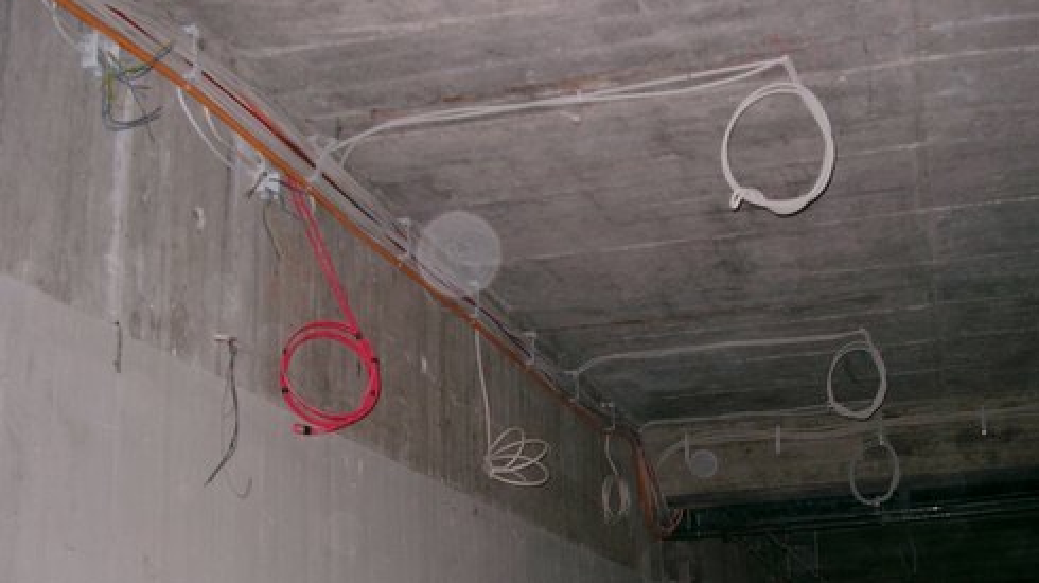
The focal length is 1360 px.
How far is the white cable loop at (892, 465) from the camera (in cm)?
667.1
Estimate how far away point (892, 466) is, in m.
6.63
